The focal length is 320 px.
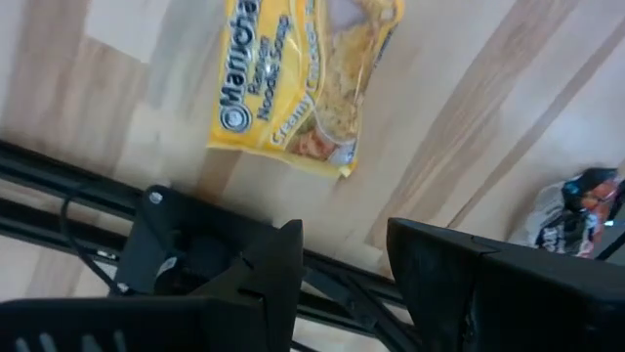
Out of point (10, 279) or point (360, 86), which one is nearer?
point (360, 86)

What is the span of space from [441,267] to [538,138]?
0.971 ft

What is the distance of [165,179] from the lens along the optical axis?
0.876 ft

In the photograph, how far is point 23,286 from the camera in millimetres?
284

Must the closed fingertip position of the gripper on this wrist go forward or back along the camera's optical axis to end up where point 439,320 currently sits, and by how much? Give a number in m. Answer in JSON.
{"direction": "back", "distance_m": 0.040}

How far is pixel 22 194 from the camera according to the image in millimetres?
241

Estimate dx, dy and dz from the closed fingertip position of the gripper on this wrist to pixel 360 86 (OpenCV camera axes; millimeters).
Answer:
(20, -80, 100)

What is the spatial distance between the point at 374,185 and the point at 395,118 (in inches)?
2.55

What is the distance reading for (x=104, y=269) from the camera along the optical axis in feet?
0.883

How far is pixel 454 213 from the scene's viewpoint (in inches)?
12.79

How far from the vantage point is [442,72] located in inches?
10.07

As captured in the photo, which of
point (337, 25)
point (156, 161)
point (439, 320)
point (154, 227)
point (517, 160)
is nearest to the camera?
point (439, 320)

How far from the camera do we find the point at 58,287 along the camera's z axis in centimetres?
29.0

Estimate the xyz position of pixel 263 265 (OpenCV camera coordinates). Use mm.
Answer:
(-12, 19, 70)

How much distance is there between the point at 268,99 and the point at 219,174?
3.77 inches

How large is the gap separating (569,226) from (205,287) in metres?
0.314

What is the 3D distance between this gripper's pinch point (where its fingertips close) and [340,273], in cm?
20.5

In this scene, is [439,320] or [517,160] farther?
[517,160]

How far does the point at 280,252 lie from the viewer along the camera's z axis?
0.254 feet

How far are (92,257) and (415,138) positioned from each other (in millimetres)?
289

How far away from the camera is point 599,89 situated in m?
0.280

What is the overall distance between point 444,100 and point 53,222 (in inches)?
13.12

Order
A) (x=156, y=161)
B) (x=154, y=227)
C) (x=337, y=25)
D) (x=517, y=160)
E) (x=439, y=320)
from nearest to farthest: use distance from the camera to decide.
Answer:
1. (x=439, y=320)
2. (x=337, y=25)
3. (x=154, y=227)
4. (x=156, y=161)
5. (x=517, y=160)

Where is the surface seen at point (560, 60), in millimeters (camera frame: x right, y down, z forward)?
(206, -100, 263)

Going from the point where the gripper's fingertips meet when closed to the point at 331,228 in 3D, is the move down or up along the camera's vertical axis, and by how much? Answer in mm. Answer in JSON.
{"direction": "down", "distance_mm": 29}

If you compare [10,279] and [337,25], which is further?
[10,279]

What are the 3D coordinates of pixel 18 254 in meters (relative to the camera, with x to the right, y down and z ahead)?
(-0.258, 0.065, 0.271)
